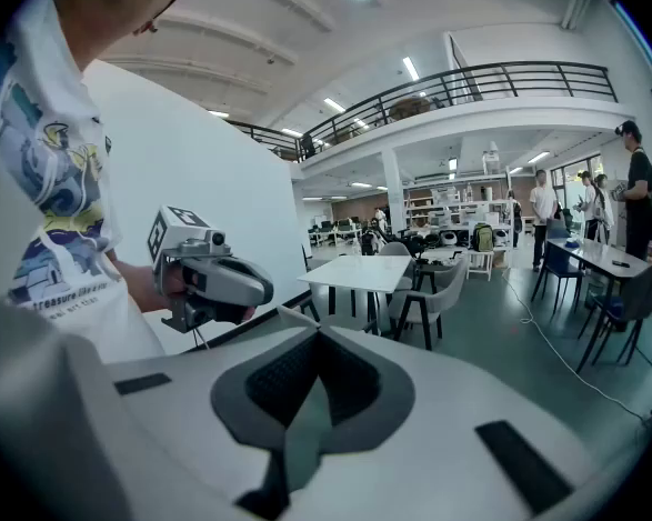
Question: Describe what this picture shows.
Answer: It is a wide-angle view of a bright, two-level indoor workspace with tables and seating, several people in the background, and a person in a printed white T-shirt holding a gripper-like device on the left.

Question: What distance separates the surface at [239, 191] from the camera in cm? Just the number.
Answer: 165

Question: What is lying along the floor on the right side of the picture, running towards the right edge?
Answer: A white cable

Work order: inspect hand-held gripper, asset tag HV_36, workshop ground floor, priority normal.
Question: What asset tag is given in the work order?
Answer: HV_36

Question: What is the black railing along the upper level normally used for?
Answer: Keeping people from falling

